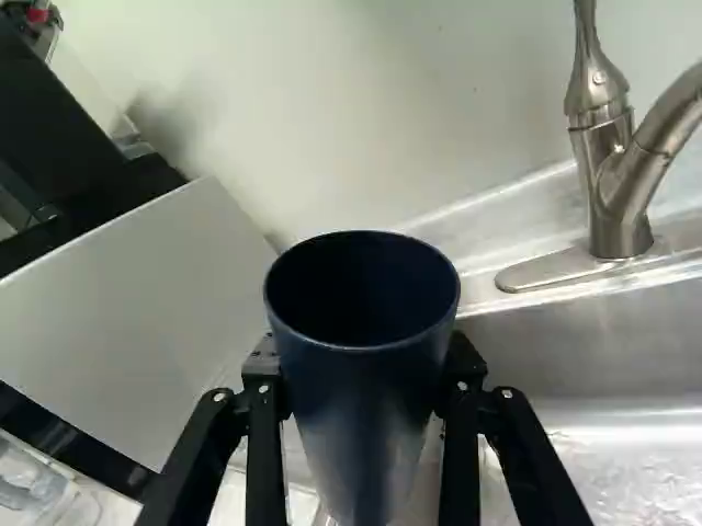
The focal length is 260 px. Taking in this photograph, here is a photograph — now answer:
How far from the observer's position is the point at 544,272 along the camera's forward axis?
1.055 ft

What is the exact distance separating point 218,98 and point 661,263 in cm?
62.3

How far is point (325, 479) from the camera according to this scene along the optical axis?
0.14 metres

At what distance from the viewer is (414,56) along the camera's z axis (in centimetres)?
32.2

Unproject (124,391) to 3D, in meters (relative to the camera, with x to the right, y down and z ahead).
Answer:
(-0.253, 0.127, 0.275)

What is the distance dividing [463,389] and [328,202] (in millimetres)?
418

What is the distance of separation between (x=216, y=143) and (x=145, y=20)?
188mm

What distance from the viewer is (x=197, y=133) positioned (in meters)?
0.47

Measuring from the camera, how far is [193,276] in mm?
367

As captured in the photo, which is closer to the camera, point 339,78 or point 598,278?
point 598,278

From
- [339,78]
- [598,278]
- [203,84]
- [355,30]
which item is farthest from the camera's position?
[203,84]

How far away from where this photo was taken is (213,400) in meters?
0.12

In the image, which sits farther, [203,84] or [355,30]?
[203,84]

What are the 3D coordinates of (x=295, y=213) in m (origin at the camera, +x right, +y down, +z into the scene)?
(-0.129, -0.118, 0.515)

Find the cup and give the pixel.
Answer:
[362, 407]

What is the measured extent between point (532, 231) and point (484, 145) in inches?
5.58

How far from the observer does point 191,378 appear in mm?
332

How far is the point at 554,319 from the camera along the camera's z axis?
12.09 inches
